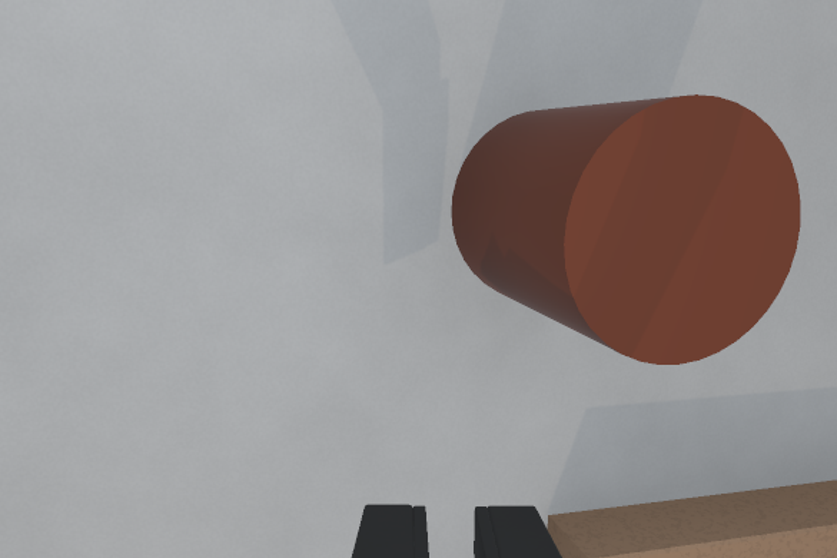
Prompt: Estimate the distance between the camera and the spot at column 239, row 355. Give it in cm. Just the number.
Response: 16.7

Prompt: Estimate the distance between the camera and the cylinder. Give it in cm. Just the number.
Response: 12.1

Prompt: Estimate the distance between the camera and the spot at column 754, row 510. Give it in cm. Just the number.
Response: 20.1

